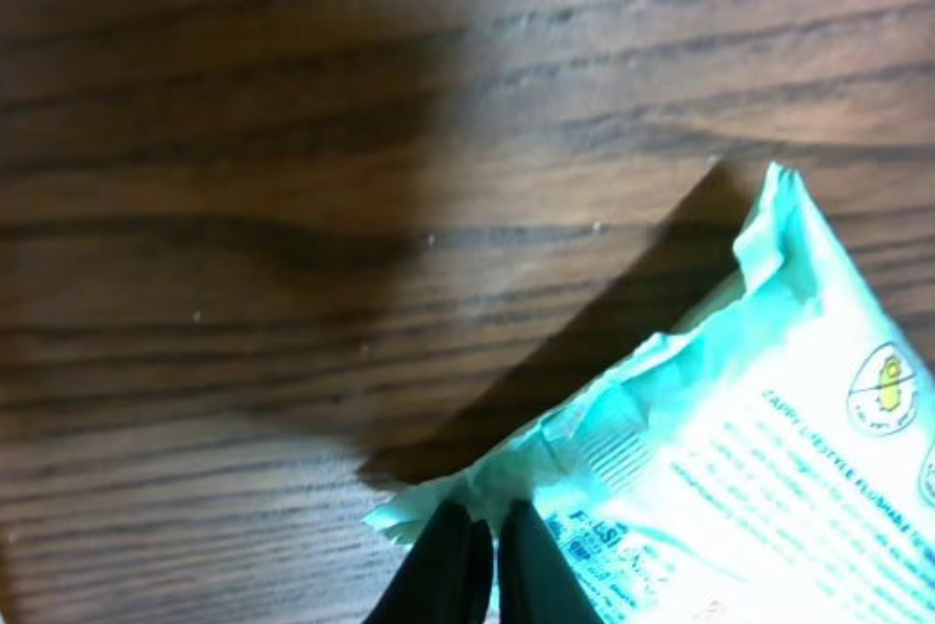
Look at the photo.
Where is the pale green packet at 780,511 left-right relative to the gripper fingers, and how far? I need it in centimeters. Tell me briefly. Roughly 5 centimeters right for the pale green packet at 780,511.
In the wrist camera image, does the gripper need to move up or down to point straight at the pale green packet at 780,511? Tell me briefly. Up, toward the pale green packet at 780,511.
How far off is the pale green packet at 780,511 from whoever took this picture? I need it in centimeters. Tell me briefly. Roughly 8 centimeters.
